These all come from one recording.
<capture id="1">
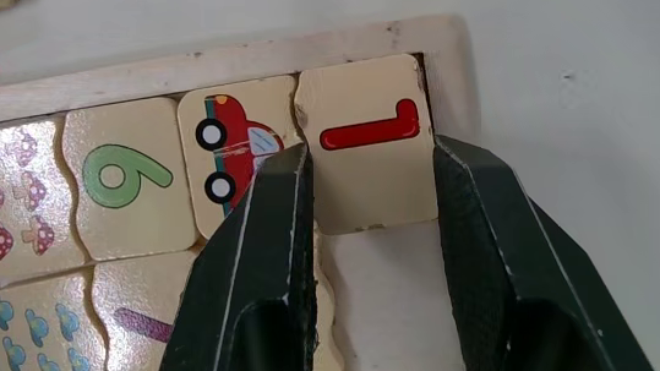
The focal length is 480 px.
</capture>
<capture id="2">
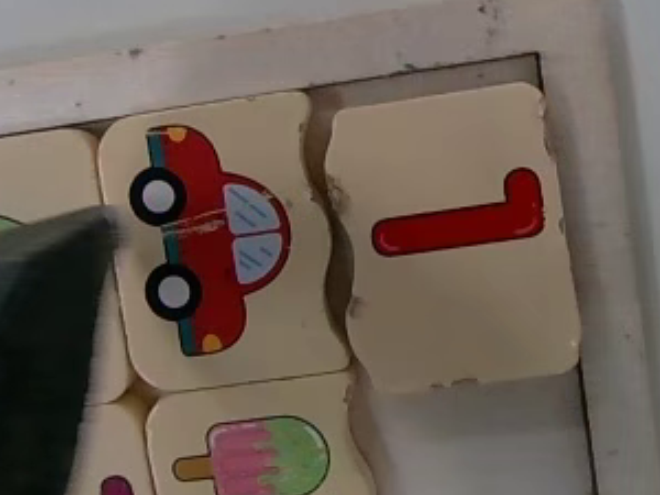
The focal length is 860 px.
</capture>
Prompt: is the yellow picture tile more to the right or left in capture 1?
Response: Left

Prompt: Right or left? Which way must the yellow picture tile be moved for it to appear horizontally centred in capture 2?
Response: Left

